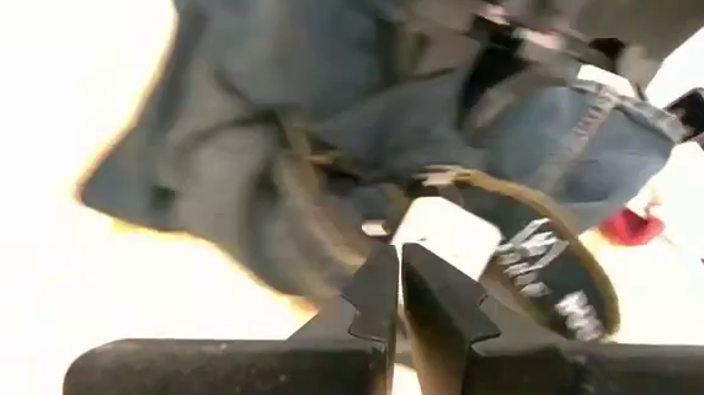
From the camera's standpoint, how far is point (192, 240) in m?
0.242

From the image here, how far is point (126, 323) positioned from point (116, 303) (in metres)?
0.013

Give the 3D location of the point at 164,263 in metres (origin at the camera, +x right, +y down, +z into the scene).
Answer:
(-0.110, 0.039, 0.233)

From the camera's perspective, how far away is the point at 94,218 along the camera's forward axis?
23.6 centimetres

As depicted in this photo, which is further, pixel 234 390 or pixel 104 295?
pixel 104 295

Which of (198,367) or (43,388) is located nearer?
(198,367)

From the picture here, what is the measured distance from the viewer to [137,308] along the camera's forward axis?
219 mm

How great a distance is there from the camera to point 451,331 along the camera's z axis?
0.064 metres

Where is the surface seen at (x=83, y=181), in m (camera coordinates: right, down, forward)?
(-0.160, -0.010, 0.237)

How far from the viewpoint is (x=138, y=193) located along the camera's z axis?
0.238 meters

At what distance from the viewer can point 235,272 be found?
0.239 meters

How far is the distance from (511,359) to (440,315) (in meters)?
0.026

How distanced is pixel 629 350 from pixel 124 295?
243 mm

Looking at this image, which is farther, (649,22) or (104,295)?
(104,295)

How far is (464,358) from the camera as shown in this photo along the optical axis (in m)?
0.058

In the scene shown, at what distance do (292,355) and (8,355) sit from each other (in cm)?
24.0

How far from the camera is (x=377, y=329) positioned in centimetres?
6.2

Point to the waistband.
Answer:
(537, 209)
